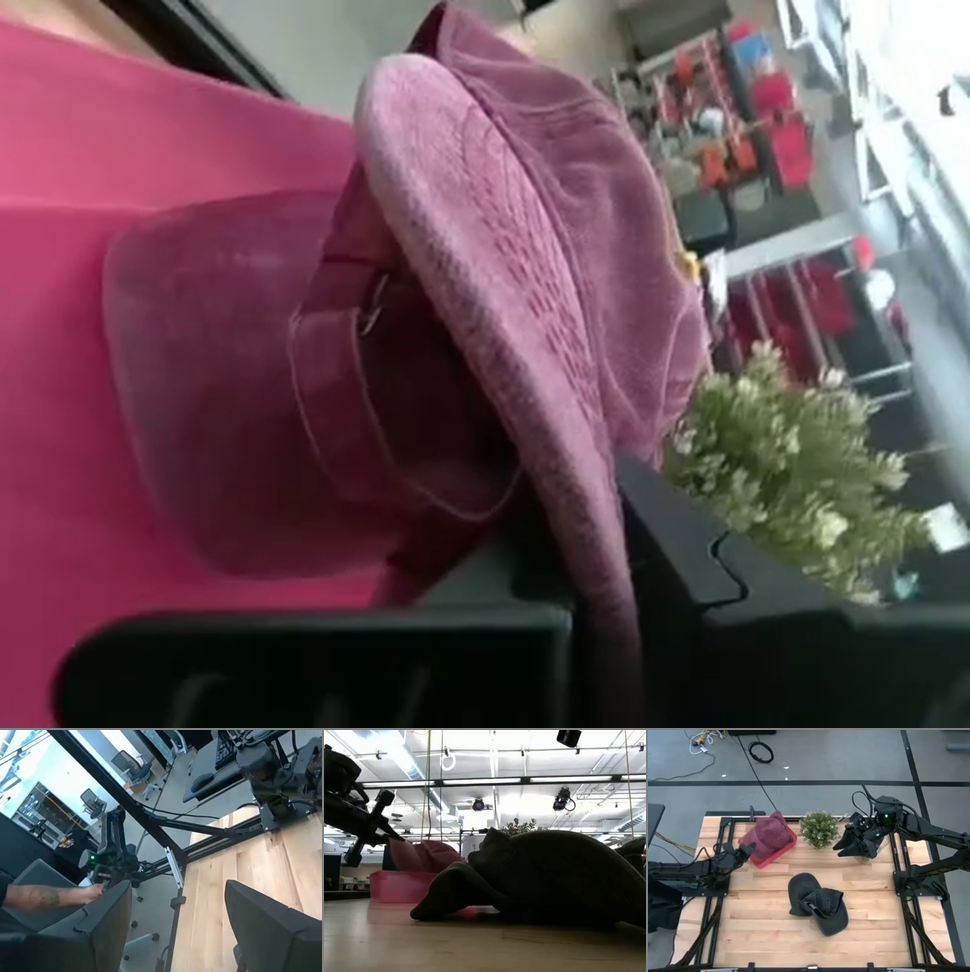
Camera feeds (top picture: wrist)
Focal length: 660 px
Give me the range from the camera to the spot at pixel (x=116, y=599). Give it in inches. I'd say 7.3 inches.
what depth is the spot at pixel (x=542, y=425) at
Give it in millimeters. About 72 millimeters from the camera.
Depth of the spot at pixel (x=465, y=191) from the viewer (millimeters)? Somewhere near 86 millimeters.
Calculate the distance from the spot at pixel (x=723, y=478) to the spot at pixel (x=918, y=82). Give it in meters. It comes to 5.216 meters.
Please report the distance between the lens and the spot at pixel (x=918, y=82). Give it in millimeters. The camera is 4223 millimeters from the spot at pixel (x=918, y=82).
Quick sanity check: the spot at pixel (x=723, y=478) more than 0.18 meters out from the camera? Yes
